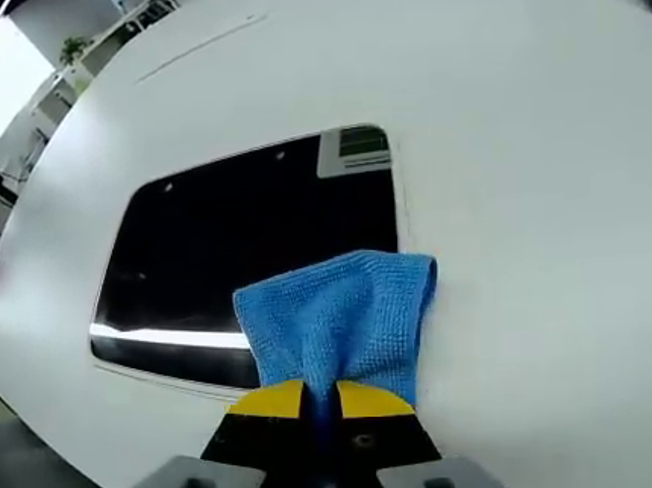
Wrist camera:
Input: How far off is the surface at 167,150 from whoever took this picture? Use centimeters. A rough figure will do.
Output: 28 centimeters.
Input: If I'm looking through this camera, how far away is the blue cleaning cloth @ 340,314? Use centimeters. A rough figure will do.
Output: 11 centimeters.
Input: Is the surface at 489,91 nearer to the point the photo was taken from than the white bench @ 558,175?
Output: No.
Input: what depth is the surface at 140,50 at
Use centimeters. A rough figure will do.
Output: 60 centimeters.
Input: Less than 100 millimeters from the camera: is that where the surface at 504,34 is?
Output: No.
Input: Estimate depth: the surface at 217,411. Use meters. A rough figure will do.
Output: 0.15 meters.
